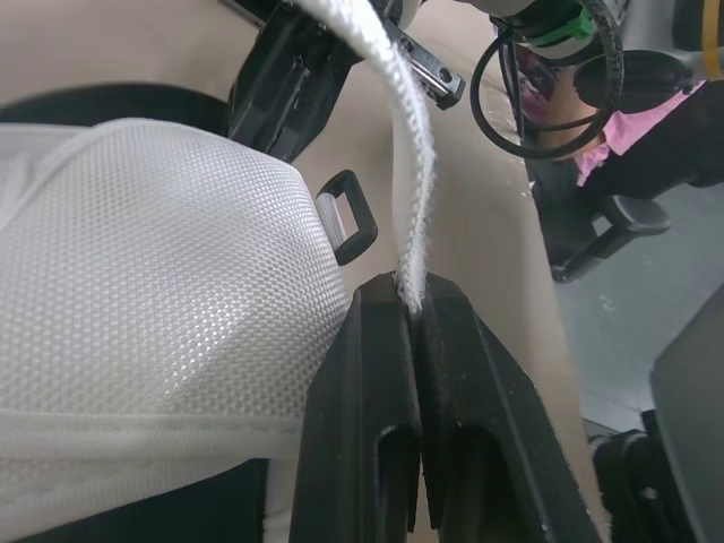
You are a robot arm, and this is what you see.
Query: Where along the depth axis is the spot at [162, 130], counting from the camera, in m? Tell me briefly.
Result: Looks like 0.113 m.
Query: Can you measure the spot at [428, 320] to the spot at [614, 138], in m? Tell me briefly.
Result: Roughly 0.967 m.
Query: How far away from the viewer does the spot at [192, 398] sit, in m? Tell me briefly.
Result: Looks like 0.073 m.
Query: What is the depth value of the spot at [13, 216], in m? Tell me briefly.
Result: Maybe 0.087 m.
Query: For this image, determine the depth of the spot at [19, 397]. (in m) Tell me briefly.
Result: Somewhere near 0.068 m.
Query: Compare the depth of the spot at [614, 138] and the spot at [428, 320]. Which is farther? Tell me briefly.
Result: Farther: the spot at [614, 138]
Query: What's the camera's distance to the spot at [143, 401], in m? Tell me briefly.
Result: About 0.072 m from the camera.
